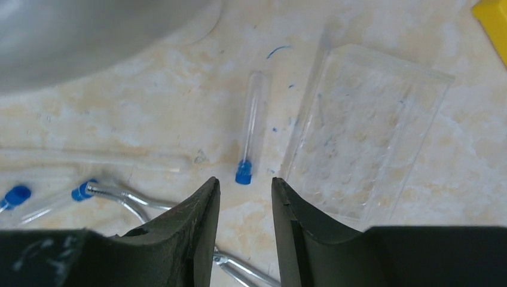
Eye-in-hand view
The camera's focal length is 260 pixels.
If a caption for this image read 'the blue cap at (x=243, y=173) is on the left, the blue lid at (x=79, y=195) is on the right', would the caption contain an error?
yes

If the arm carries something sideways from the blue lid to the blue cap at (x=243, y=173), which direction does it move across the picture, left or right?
right

